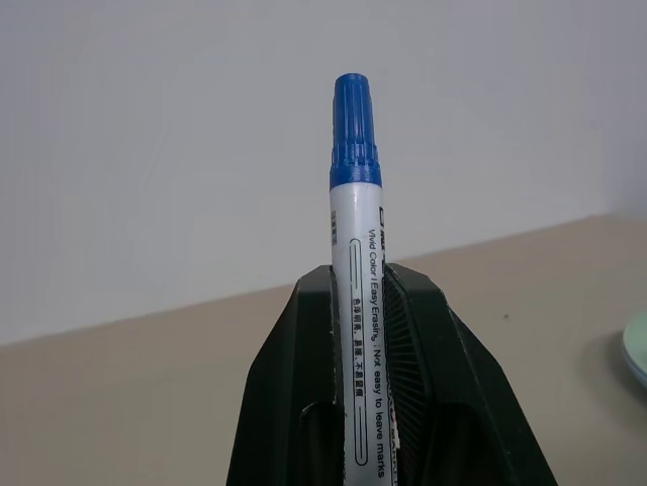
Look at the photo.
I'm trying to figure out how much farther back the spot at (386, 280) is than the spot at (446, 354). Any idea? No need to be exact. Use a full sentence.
The spot at (386, 280) sits deeper in the scene than the spot at (446, 354), by 25 millimetres.
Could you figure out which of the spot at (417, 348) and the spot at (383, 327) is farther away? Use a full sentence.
Of the spot at (417, 348) and the spot at (383, 327), the one sitting further away is the spot at (383, 327).
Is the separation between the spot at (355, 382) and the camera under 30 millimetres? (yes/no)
no
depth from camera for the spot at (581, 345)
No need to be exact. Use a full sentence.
From the lens, the spot at (581, 345) is about 378 millimetres away.
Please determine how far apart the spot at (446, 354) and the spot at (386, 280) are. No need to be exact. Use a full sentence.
The real-world distance between the spot at (446, 354) and the spot at (386, 280) is approximately 27 millimetres.
